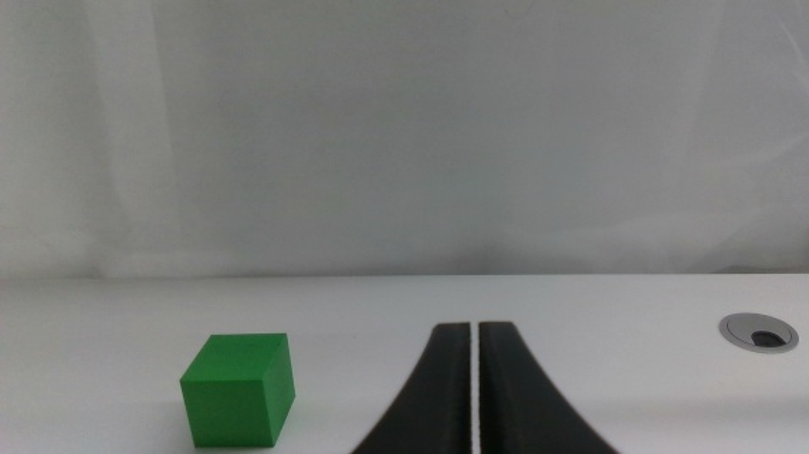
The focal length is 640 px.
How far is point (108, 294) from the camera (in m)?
0.596
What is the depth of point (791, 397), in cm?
42.5
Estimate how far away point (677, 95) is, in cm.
57.2
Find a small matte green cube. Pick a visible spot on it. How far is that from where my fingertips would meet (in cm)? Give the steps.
Where the fingertips would meet: at (484, 375), depth ≈ 11.9 cm
Small matte green cube: at (237, 378), depth ≈ 38.1 cm
Forward = object depth - fingertip depth = 38.1 - 11.9 = 26.2 cm
Right of the fingertips ≈ -13.0 cm
Down from the fingertips ≈ 7.2 cm
Straight-line distance = √(forward² + right² + down²) = √(26.2² + (-13.0)² + 7.2²) = 30.1 cm
